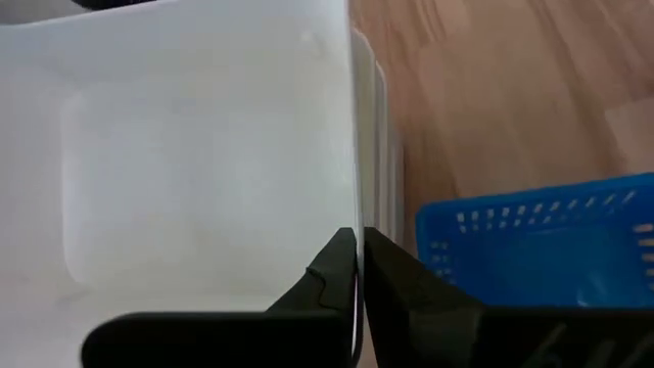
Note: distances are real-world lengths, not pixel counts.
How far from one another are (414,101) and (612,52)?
0.377 ft

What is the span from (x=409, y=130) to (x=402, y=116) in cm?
1.2

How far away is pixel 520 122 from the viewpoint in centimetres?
20.4

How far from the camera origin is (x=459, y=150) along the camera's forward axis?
216mm

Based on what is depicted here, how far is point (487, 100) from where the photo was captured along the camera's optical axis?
0.703 feet

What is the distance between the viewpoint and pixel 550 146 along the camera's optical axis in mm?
195

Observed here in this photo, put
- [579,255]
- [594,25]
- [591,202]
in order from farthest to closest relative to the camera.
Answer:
[594,25]
[579,255]
[591,202]

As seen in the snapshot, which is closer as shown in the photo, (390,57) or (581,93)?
(581,93)

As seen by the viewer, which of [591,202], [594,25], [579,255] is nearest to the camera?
[591,202]

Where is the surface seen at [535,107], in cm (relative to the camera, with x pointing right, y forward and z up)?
(12.7, 20.2, 4.9)

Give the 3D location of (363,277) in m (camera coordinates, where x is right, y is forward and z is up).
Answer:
(0.009, 0.089, -0.024)

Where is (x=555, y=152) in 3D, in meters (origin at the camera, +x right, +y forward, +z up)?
(0.133, 0.194, 0.020)

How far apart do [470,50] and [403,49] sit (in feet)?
0.154

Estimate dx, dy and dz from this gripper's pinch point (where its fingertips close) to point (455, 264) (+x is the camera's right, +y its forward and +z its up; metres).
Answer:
(0.067, 0.093, -0.028)

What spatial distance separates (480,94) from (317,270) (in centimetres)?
19.4

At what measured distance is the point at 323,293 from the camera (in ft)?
0.206

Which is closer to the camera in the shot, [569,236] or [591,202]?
[591,202]

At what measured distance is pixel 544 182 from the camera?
19.3cm

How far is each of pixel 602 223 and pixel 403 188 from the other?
0.109 m

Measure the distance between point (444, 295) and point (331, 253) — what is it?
30mm

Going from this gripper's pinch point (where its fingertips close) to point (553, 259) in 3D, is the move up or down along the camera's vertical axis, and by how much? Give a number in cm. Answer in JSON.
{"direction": "down", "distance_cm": 2.1}

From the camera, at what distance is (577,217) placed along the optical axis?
0.173 metres

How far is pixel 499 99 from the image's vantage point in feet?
0.694

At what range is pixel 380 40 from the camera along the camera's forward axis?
25.3cm

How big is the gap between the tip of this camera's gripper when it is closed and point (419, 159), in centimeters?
13.2

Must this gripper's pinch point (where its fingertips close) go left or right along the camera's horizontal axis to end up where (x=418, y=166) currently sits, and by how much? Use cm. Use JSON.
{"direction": "right", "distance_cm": 5.0}

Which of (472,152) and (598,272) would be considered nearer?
(598,272)
